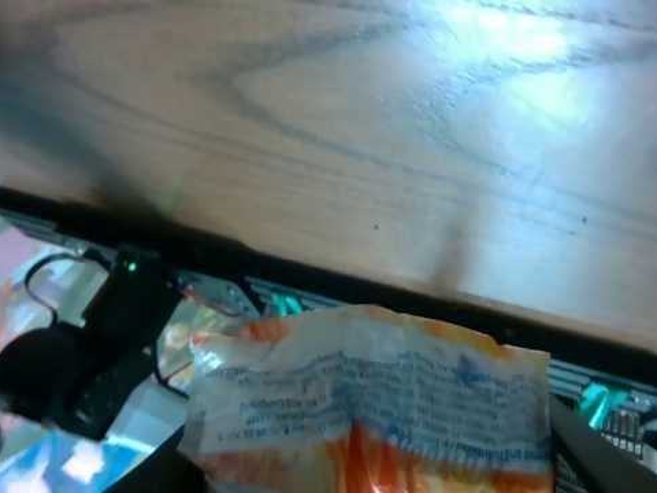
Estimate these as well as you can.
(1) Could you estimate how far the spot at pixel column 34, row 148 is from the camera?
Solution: 35.5 centimetres
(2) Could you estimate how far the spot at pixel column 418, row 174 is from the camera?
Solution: 20.7 centimetres
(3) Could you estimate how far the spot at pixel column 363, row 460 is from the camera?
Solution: 6.5 centimetres
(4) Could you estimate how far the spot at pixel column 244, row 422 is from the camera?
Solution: 6.6 centimetres
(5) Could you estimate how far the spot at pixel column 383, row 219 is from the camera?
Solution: 25.0 centimetres
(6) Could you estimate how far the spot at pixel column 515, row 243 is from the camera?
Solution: 22.0 centimetres
